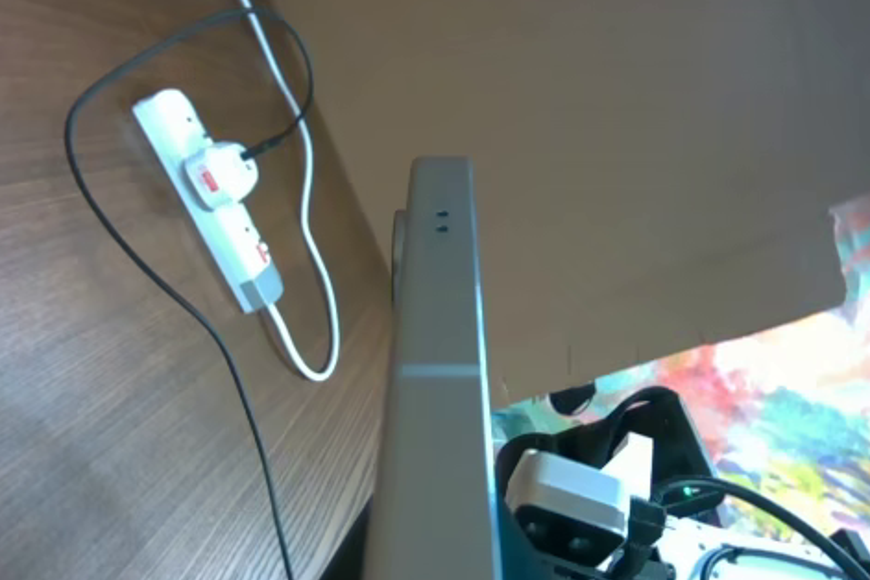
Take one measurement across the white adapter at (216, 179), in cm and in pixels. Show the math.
Physical size ≈ 20.1 cm
Edges: (167, 90), (280, 294)
Apparent size = √((280 − 167)² + (294 − 90)²) = 233 px
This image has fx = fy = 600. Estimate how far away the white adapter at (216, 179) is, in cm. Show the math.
Distance = focal length × physical size / apparent size = 600 × 20.1 / 233 = 51.8 cm
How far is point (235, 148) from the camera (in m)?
0.510
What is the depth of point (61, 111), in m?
0.419
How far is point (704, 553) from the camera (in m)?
0.384
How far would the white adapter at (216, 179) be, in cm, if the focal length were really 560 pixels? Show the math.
Distance = focal length × physical size / apparent size = 560 × 20.1 / 233 = 48.3 cm
